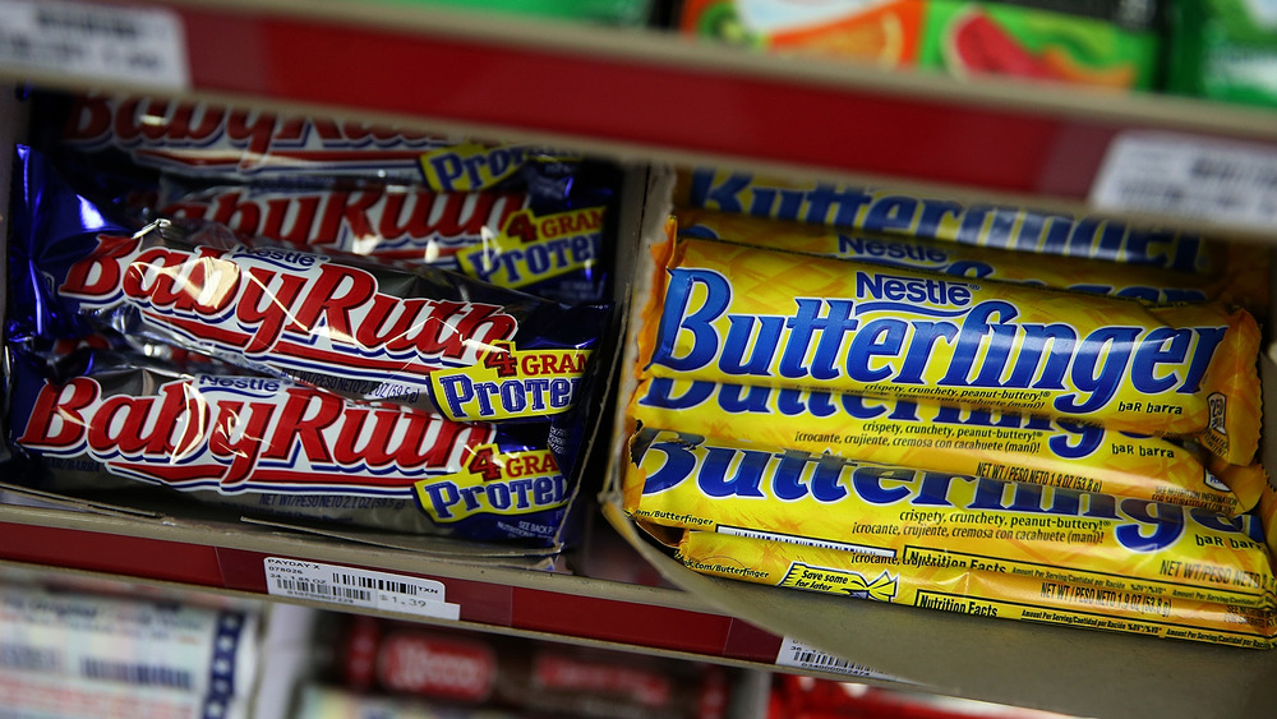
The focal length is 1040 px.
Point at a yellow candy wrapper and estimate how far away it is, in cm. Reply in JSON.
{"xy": [949, 439], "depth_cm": 26.3}
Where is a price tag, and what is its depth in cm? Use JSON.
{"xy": [356, 588], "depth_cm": 26.3}
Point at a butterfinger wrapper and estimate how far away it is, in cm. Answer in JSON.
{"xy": [957, 341], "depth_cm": 25.5}
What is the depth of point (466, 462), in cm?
27.1
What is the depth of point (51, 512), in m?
0.252
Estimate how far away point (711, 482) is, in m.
0.259
